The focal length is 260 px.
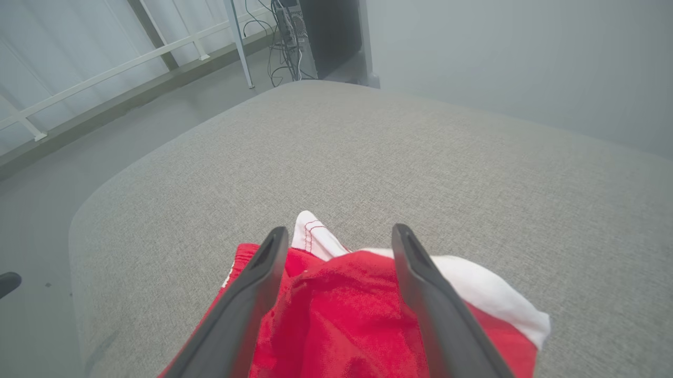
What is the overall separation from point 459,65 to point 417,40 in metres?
0.114

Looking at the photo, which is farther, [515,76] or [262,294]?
[515,76]

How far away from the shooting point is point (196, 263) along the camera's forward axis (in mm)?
226

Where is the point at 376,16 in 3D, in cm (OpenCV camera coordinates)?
(9.8, -41.4, 61.9)

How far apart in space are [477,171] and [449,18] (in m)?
0.440

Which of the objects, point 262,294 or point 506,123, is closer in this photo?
point 262,294

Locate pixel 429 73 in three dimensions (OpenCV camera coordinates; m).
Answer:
(0.224, -0.274, 0.615)

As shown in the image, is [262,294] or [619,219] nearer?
[262,294]

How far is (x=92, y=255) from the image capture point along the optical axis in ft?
0.908

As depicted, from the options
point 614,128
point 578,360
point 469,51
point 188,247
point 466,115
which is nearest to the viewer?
point 578,360

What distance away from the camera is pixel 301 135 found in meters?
0.349

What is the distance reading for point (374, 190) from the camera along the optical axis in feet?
0.792

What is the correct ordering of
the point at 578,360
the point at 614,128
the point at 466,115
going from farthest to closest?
the point at 614,128
the point at 466,115
the point at 578,360

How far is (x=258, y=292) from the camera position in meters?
0.073

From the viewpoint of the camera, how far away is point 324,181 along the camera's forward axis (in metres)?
0.265

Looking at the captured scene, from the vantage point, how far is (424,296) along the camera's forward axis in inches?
2.98

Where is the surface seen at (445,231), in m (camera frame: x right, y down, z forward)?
(0.082, 0.033, 0.194)

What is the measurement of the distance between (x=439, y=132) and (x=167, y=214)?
321 millimetres

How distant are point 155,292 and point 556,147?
15.31 inches

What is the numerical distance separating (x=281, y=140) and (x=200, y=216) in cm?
14.0

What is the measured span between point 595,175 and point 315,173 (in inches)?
9.79

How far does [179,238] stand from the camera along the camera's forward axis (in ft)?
0.838

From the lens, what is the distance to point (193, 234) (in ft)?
0.827
